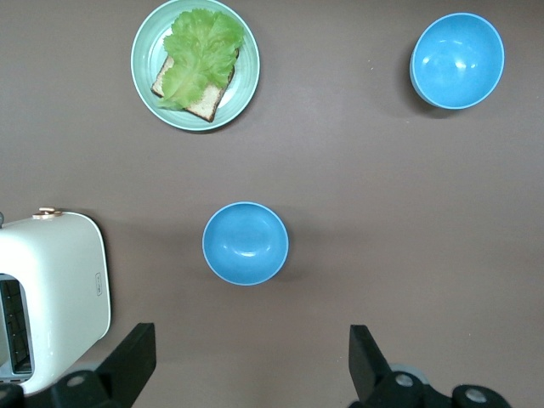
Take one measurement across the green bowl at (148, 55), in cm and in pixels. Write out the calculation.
Real size ~ 19.9 cm
Edge pixels: (131, 65), (259, 65)
Size in the image = 259 - 131 = 128 px
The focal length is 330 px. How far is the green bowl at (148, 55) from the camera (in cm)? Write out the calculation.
Distance = focal length * real size / size in the image = 330 * 19.9 / 128 = 51.3 cm
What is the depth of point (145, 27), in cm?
50.1
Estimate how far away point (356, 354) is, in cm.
13.5
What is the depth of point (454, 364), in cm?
59.7
